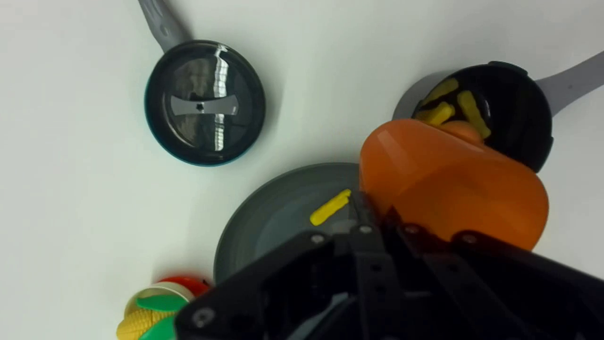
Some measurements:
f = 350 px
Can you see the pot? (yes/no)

yes

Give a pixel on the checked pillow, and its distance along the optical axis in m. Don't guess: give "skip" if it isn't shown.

skip

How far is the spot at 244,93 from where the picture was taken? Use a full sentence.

The range from the camera to the spot at 244,93 is 0.324 metres.

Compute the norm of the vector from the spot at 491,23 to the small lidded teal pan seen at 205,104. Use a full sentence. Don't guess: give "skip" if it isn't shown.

A string stretched from the spot at 491,23 to the small lidded teal pan seen at 205,104 would measure 0.283 metres.

